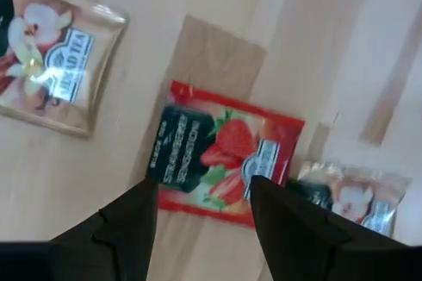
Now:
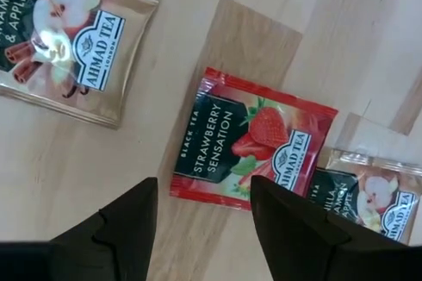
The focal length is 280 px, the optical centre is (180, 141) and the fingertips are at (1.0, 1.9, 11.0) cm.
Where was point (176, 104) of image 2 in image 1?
[145, 115]
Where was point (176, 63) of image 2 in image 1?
[144, 76]
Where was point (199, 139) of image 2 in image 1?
[168, 149]
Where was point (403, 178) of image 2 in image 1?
[378, 188]
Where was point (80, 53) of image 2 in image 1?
[52, 68]
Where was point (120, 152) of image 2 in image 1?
[91, 162]
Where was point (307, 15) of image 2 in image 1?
[271, 32]
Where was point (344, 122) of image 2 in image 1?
[313, 133]
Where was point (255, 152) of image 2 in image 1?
[223, 162]
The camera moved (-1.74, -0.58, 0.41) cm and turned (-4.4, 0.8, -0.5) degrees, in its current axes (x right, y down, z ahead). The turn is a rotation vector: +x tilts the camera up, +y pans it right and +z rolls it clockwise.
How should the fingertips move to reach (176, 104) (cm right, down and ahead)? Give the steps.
In image 1: (145, 115)
Lens distortion: small
Without the rotation = (145, 115) rotated by (4.4, -0.8, 0.5) degrees = (141, 93)
Shift in x = 141 - 176 = -35 px
Pixels from centre = 141 - 180 = -39 px
Depth = (focal length · move right - pixels from centre · move ahead) / shift = (280 · (-1.74) - (-39) · 0.41) / (-35) = (-487.2 - (-15.99)) / (-35) = -471.21 / (-35) = 13.5 cm
Right of the camera = (x - centre x) · depth / focal length = (176 - 180) · 13.5 / 280 = -0.2 cm
Down from the camera = (y - centre y) · depth / focal length = (104 - 141) · 13.5 / 280 = -1.8 cm
Offset = (right, down, depth) - fingertips = (-0.2, -1.8, 13.5) - (1.0, 1.9, 11.0) = (-1.2, -3.7, 2.5) cm
If I closed now, would that point be between the fingertips? no
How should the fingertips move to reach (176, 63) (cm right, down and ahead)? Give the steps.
In image 1: (144, 76)
Lens distortion: small
Without the rotation = (144, 76) rotated by (4.4, -0.8, 0.5) degrees = (140, 52)
Shift in x = 140 - 176 = -36 px
Pixels from centre = 140 - 180 = -40 px
Depth = (focal length · move right - pixels from centre · move ahead) / shift = (280 · (-1.74) - (-40) · 0.41) / (-36) = (-487.2 - (-16.4)) / (-36) = -470.8 / (-36) = 13.1 cm
Right of the camera = (x - centre x) · depth / focal length = (176 - 180) · 13.1 / 280 = -0.2 cm
Down from the camera = (y - centre y) · depth / focal length = (63 - 141) · 13.1 / 280 = -3.6 cm
Offset = (right, down, depth) - fingertips = (-0.2, -3.6, 13.1) - (1.0, 1.9, 11.0) = (-1.2, -5.5, 2.1) cm
If I closed now, would that point be between the fingertips? no
